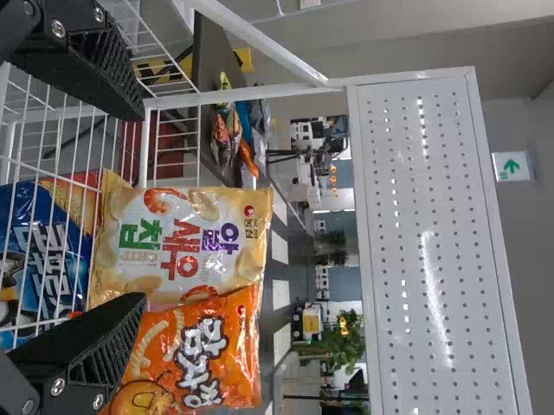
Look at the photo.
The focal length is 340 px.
Question: I need the actual distance from the spot at pixel column 241, row 229 to the spot at pixel column 118, row 60, not the on-screen one. Give it in inches. Tell me briefly.
Answer: ~14.8 inches

Question: Which is further off, the spot at pixel column 429, row 229 or the spot at pixel column 512, row 35? Answer in a sentence.
Answer: That would be the spot at pixel column 512, row 35.

Question: So how far away from us is the spot at pixel column 495, row 202 in this picture, in inches? Tell me briefly.
Answer: Depth: 18.2 inches.

Question: does the camera sit more than 11 inches from the spot at pixel column 241, row 229
Return a boolean.
Answer: true

